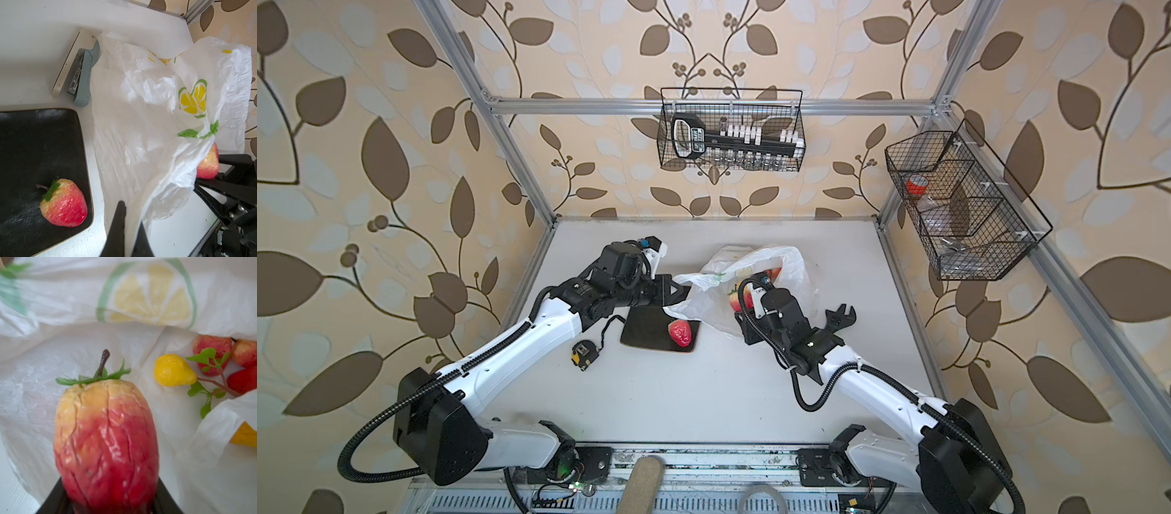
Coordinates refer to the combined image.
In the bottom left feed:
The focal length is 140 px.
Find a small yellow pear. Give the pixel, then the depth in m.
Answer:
(174, 371), 0.219 m

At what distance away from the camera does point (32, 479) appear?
0.751 feet

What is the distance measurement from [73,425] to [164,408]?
0.673 feet

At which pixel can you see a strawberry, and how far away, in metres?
[106, 446], 0.063 metres

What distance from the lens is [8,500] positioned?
0.722 feet

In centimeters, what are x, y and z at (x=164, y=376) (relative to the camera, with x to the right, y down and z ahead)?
(5.2, -1.4, 22.5)

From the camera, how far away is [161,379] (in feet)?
0.755

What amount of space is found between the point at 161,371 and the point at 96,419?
0.174m

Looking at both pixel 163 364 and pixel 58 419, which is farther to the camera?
pixel 163 364

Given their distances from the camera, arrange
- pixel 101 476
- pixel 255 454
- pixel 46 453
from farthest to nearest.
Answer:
pixel 46 453
pixel 255 454
pixel 101 476

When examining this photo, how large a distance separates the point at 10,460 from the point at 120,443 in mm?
302

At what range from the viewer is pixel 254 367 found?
0.724ft

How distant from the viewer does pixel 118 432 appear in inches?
2.57

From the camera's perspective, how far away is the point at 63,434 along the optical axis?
6.5 cm

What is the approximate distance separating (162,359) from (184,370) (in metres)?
0.035

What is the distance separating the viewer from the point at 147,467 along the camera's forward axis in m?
0.066

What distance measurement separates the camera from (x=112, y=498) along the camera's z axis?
6.0cm

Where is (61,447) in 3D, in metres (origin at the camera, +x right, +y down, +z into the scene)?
(-0.031, 0.027, 0.063)

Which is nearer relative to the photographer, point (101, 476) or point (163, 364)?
point (101, 476)
